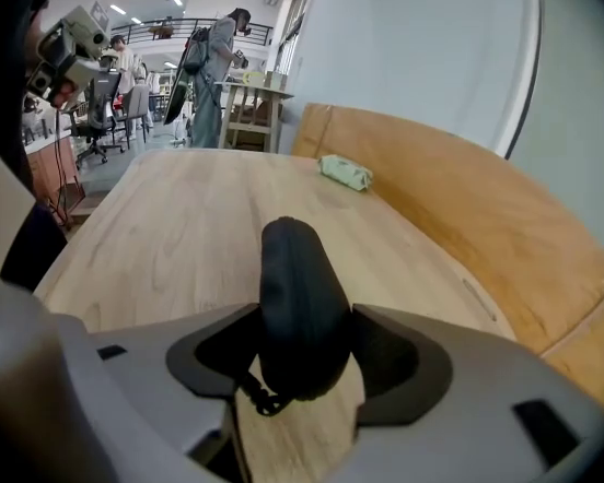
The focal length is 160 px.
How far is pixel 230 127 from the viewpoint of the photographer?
0.987 meters

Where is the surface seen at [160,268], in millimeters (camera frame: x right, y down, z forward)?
(-164, 35, 157)

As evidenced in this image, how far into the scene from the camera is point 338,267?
0.228m

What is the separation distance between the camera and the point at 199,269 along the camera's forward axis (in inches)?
6.81

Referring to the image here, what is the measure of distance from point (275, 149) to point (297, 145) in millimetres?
207

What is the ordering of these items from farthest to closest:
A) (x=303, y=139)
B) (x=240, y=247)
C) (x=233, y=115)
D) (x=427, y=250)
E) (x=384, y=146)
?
(x=233, y=115), (x=303, y=139), (x=384, y=146), (x=427, y=250), (x=240, y=247)

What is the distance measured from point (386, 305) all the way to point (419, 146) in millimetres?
465

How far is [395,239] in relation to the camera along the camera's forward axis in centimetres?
31.7

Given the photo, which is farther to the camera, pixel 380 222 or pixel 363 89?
pixel 363 89

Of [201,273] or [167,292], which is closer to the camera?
[167,292]

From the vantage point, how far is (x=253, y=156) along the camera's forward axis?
1.577 feet

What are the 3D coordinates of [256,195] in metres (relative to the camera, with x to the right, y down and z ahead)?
(-0.092, -0.092, 0.314)

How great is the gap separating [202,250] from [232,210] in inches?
3.75

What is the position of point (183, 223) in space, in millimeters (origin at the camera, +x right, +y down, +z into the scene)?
(-176, -23, 213)

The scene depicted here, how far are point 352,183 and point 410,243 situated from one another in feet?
0.776

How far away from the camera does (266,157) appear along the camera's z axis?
1.637ft

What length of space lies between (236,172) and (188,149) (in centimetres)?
25.1

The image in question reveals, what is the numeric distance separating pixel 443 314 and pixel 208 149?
72.6cm

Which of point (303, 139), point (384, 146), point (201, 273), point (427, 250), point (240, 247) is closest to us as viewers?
point (201, 273)

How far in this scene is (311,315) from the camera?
96mm

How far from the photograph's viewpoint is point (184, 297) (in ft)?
0.479

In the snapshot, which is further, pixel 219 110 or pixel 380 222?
pixel 219 110

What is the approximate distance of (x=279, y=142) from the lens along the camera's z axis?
1181 mm
